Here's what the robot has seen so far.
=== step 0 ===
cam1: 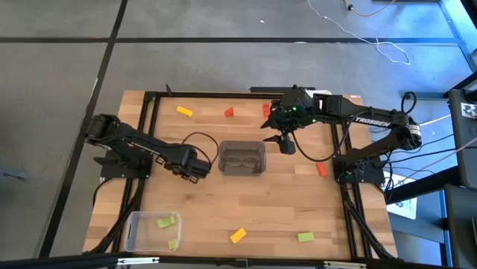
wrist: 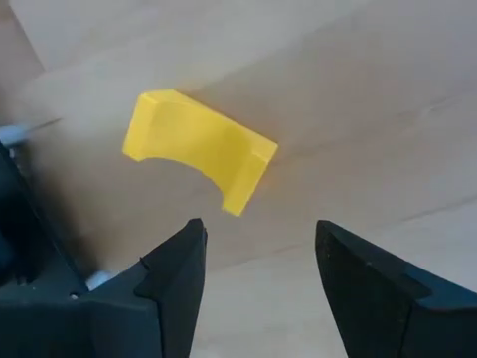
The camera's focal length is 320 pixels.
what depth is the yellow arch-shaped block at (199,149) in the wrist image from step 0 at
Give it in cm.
15.9
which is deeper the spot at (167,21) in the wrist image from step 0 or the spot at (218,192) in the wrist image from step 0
spot at (218,192) in the wrist image from step 0
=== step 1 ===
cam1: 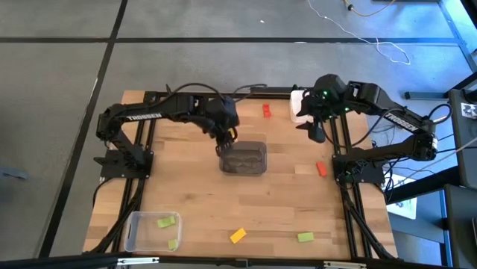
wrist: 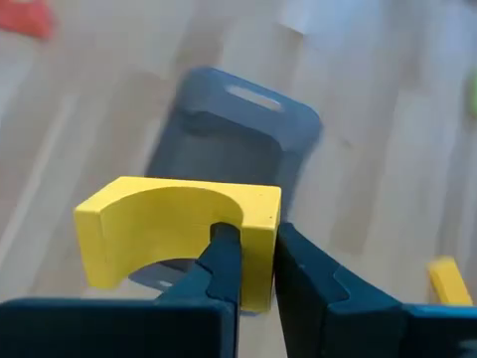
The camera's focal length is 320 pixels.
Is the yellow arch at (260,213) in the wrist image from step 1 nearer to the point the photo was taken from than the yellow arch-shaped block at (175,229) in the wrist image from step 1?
yes
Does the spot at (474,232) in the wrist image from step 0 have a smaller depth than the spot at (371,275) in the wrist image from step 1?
yes
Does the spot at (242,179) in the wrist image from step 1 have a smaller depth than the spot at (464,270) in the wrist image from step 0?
no
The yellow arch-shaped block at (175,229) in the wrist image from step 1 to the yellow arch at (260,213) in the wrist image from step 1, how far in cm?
3.9
